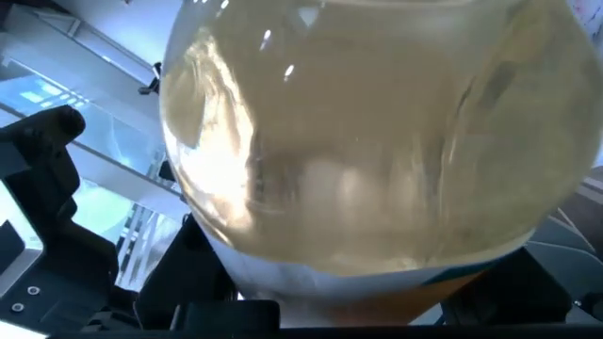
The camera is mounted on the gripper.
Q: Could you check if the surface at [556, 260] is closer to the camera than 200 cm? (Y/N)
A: Y.
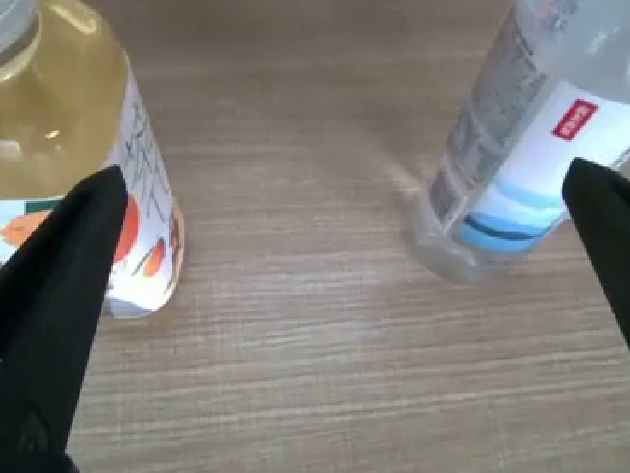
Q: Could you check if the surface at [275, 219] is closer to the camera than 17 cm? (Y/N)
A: N.
